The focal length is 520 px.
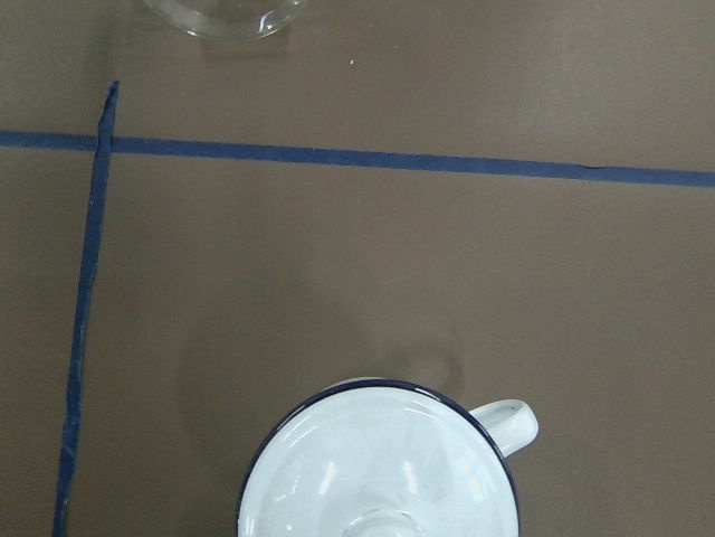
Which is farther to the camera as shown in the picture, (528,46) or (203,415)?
(528,46)

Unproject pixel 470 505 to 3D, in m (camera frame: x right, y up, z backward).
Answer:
(0.045, -0.094, -0.208)

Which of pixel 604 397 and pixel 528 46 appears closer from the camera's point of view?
pixel 604 397

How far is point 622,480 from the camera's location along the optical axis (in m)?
0.301

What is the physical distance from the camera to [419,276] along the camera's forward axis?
31.1 cm

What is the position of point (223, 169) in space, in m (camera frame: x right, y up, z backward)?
(-0.081, 0.062, -0.316)

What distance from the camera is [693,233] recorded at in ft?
1.042

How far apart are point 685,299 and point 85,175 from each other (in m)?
0.371

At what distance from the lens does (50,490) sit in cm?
29.4

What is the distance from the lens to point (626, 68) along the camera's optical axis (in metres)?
0.328

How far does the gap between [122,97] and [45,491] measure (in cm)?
23.6

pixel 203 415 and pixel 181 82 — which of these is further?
pixel 181 82

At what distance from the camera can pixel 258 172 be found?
1.037 ft

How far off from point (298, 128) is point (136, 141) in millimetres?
99

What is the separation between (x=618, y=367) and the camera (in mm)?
308

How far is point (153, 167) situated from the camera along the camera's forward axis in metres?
0.315

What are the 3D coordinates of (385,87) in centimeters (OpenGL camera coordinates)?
(1.8, 11.4, -32.3)

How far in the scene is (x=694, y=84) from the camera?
328 mm

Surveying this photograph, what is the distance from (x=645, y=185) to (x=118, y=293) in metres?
0.326

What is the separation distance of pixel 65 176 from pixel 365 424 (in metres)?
0.240

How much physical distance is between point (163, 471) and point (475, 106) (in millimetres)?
286
